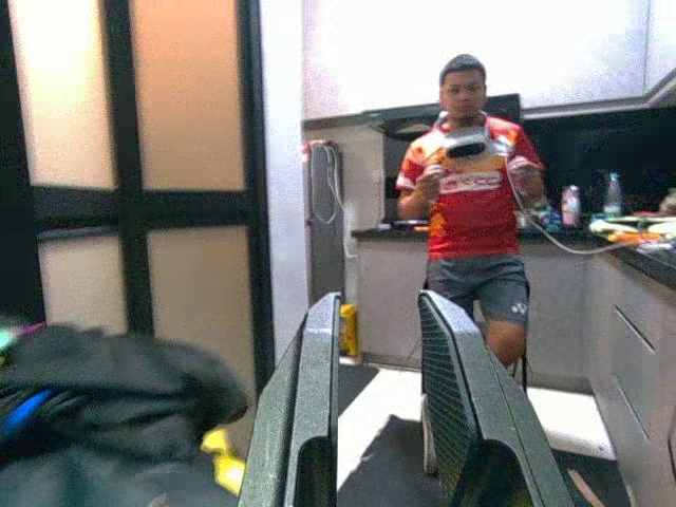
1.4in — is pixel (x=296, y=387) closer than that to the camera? no
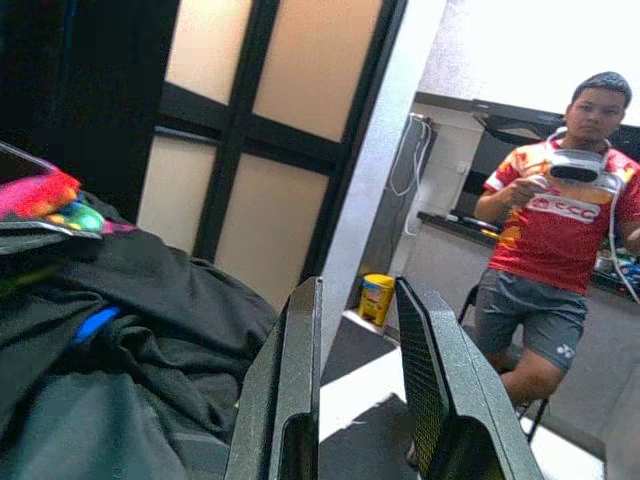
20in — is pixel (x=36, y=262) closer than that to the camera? yes
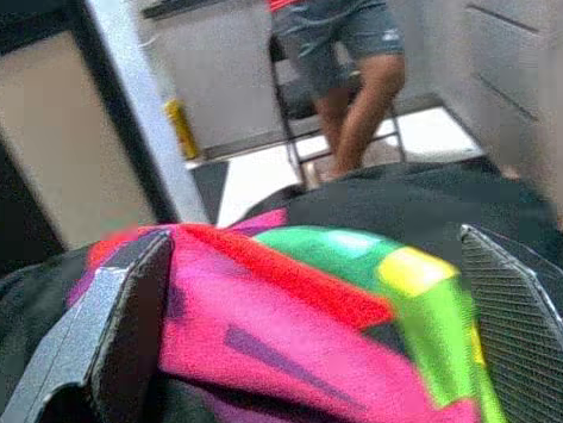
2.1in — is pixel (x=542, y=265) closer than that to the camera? no
